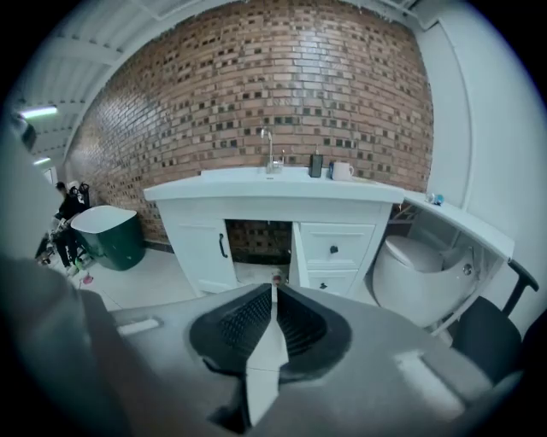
<question>For this image, determine the depth of pixel (275,131).
A) 28.1 inches
B) 10.0 inches
C) 16.7 inches</question>
<answer>A</answer>
<question>For this image, determine the depth of pixel (332,230).
A) 9.0 inches
B) 16.8 inches</question>
<answer>B</answer>
<question>For this image, determine the depth of pixel (327,185).
A) 7.3 inches
B) 24.9 inches
C) 13.4 inches</question>
<answer>C</answer>
<question>For this image, determine the depth of pixel (216,139).
A) 29.7 inches
B) 19.6 inches</question>
<answer>A</answer>
<question>For this image, determine the depth of pixel (280,240).
A) 39.7 inches
B) 18.7 inches</question>
<answer>A</answer>
<question>For this image, determine the depth of pixel (304,206).
A) 15.8 inches
B) 8.3 inches
C) 30.0 inches</question>
<answer>A</answer>
